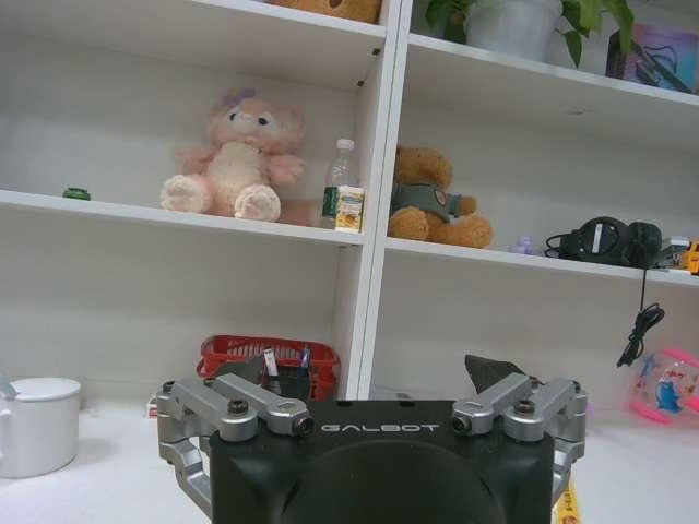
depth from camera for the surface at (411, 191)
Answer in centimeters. Approx. 85.4 cm
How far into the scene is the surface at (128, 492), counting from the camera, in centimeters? Approx. 49.8 cm
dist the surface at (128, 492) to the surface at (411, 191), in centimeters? Approx. 67.0 cm
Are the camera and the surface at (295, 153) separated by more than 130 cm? No
